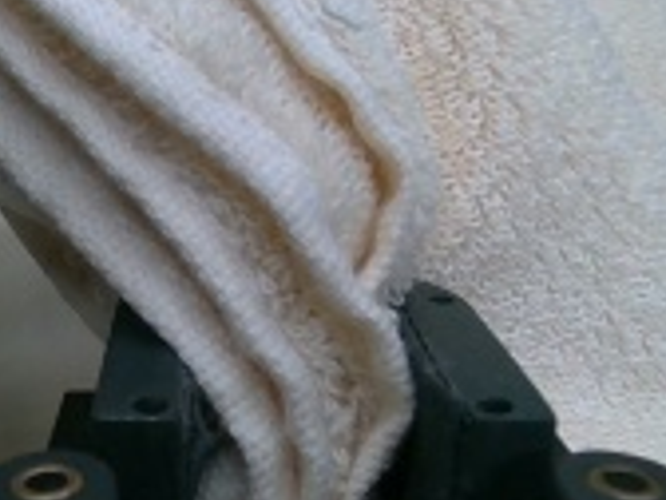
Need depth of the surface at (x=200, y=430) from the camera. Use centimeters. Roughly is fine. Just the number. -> 8
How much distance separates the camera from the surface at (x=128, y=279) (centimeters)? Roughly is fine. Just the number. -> 8
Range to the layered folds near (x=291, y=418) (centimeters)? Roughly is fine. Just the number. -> 9
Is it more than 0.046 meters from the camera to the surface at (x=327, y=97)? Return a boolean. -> True
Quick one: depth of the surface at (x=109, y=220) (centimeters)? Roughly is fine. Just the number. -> 8
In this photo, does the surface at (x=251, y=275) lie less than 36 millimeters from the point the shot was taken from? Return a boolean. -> False
